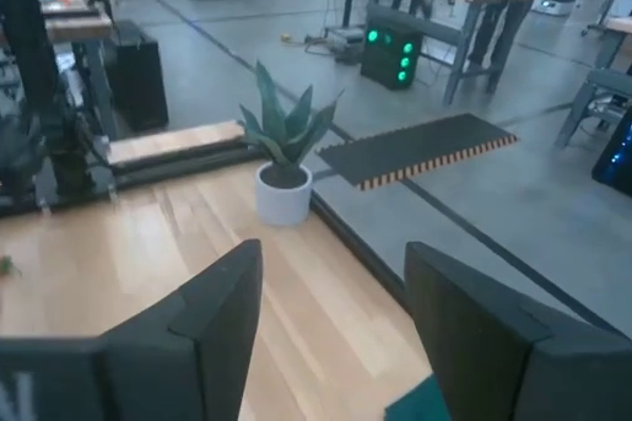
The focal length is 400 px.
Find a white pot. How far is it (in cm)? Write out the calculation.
Pixel: (281, 204)
Edge pixels: (255, 193), (311, 193)
Size in pixels = 311 - 255 = 56 px
Physical size ~ 9.2 cm
Distance = focal length * physical size / size in pixels = 400 * 9.2 / 56 = 65.7 cm
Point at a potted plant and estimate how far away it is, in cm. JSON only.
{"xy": [287, 133], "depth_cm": 61.1}
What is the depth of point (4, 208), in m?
0.66
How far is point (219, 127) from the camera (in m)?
0.95
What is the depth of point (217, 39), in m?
4.71
